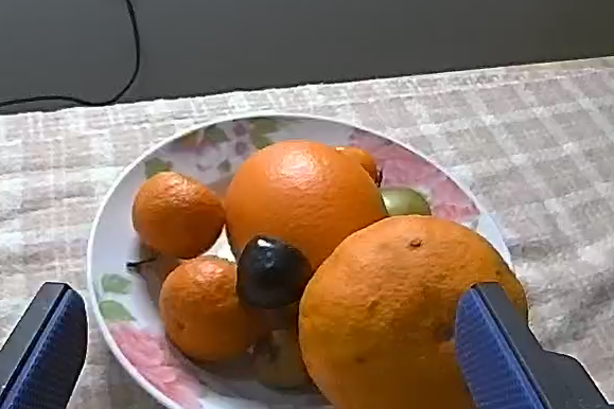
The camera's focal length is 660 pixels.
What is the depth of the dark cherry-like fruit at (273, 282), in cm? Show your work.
Actual span ~ 2.4 cm
Edge pixels: (272, 309), (275, 238)
Span in the image = sqrt((275 - 272)**2 + (309 - 238)**2) = 71 px
Depth = focal length * actual span / span in the image = 660 * 2.4 / 71 = 22.3 cm
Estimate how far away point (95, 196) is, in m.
0.316
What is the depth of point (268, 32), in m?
0.701
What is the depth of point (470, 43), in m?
0.816
